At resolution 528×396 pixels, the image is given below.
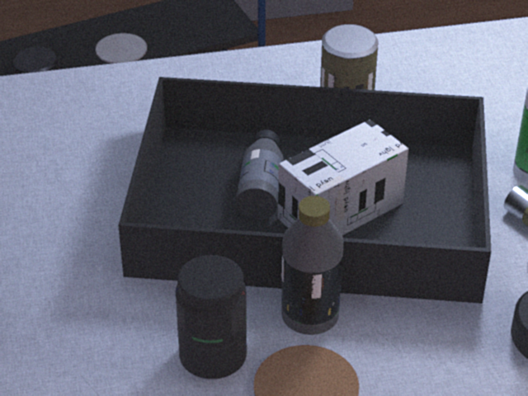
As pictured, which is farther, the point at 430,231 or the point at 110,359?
the point at 430,231

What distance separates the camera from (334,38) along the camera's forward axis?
146.6cm

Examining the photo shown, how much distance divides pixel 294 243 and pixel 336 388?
0.482 ft

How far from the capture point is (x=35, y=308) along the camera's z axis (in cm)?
130.9

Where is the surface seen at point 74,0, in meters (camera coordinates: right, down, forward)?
(-0.466, -0.487, 3.108)

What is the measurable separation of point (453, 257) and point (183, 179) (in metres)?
0.348

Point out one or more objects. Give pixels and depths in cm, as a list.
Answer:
- jar [211, 317]: 117.3 cm
- box [346, 176]: 133.9 cm

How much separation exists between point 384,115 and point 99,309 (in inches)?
16.49

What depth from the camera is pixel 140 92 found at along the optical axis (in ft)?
5.215

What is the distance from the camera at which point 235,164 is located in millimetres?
1480

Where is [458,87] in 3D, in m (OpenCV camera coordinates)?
(0.246, -0.140, 1.600)

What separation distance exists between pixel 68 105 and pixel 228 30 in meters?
0.999

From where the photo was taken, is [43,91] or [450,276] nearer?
[450,276]

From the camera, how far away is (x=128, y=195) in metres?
1.329

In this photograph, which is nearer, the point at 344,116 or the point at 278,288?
the point at 278,288

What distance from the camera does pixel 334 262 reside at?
1.226m

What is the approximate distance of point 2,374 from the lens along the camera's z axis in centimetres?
124.2

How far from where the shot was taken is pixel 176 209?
1.420 meters
